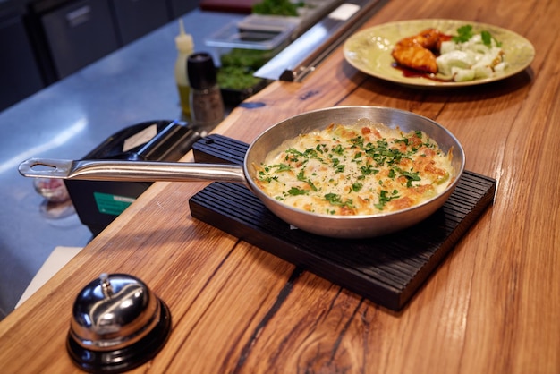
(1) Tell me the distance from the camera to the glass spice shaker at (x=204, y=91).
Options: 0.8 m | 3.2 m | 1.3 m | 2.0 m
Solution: 1.3 m
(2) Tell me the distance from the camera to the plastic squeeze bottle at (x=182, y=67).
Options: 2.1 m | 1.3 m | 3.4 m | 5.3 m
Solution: 1.3 m
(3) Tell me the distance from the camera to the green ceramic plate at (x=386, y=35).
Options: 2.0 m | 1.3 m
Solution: 1.3 m
